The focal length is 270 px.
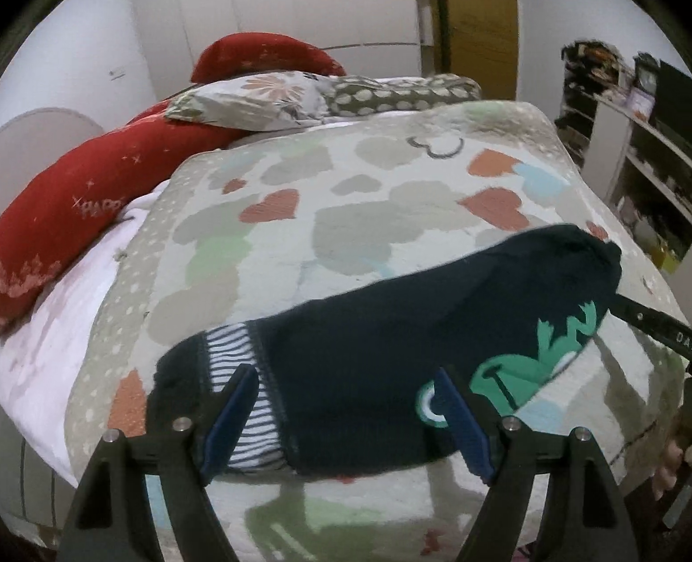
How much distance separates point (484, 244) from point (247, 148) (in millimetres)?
544

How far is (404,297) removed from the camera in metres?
0.209

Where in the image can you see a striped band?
(232, 351)

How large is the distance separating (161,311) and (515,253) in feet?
1.245

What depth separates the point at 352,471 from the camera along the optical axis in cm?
14.0

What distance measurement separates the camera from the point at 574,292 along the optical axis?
18.7cm

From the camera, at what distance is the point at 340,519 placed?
0.127 metres

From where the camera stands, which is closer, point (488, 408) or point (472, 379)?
point (488, 408)

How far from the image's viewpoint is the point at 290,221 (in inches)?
13.14

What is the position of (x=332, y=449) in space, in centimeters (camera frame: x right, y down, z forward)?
(-0.8, 9.9, 14.0)

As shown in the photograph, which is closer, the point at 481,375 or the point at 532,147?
the point at 481,375

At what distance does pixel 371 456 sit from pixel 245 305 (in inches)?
7.07

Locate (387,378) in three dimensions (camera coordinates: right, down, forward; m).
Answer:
(0.026, 0.061, 0.164)

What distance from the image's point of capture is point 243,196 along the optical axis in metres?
0.402

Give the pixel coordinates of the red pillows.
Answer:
(82, 194)

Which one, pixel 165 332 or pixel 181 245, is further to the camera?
pixel 181 245

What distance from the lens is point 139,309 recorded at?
0.892 ft

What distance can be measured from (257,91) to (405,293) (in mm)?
658

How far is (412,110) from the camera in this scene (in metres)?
0.599

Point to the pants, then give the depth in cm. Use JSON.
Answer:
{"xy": [394, 350], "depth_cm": 17.6}
